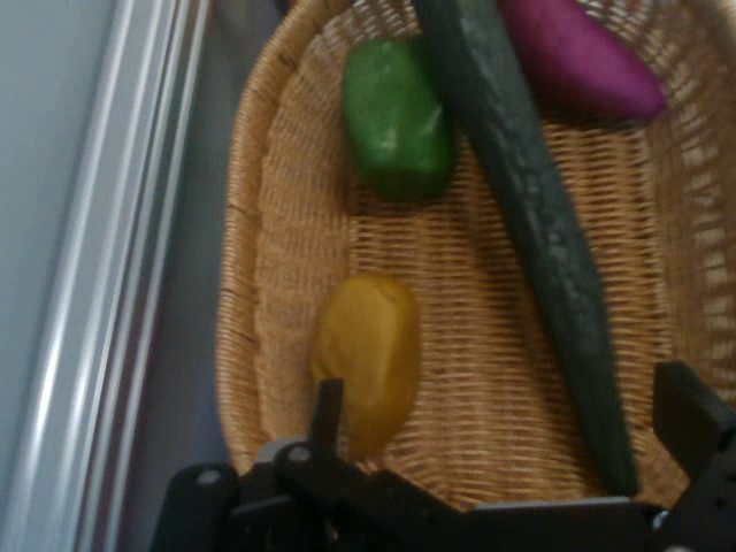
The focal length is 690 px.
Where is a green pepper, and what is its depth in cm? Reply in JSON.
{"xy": [397, 120], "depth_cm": 36.7}
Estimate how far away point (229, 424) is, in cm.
33.0
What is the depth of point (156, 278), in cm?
58.9
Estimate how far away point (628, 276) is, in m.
0.363
